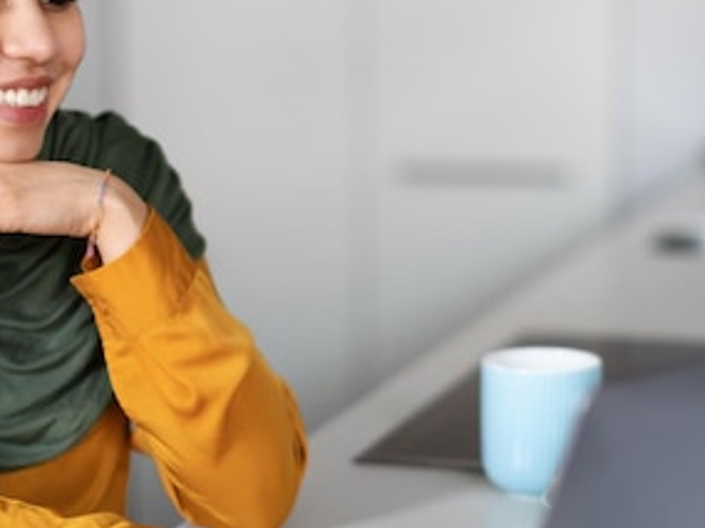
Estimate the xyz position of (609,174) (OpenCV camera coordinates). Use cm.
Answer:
(52, -18, 410)

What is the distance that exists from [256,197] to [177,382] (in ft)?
8.56

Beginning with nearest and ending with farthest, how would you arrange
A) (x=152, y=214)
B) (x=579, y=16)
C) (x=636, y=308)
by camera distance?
(x=152, y=214), (x=636, y=308), (x=579, y=16)

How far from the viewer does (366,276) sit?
425 centimetres

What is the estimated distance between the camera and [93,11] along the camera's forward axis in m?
4.20

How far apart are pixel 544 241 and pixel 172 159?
80cm

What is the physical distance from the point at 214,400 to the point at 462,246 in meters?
2.59

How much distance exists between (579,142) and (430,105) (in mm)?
318

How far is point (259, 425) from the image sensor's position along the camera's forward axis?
5.35ft

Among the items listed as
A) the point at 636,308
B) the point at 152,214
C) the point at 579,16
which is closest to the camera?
the point at 152,214

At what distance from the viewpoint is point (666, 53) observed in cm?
407

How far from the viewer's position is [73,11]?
1712mm

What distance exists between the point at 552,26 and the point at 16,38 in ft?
8.40

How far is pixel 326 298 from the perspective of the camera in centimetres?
427

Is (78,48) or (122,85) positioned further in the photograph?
(122,85)

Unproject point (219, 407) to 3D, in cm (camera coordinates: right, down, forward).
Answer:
(-11, 12, 164)

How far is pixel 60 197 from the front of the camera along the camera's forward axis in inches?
63.1

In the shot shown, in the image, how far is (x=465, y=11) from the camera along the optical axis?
13.5 ft

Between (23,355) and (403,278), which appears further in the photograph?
(403,278)

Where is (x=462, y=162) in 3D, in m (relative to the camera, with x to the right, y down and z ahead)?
(0.23, -0.21, 4.18)

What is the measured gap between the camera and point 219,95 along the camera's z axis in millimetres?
4219

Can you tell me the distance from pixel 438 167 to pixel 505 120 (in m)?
0.17
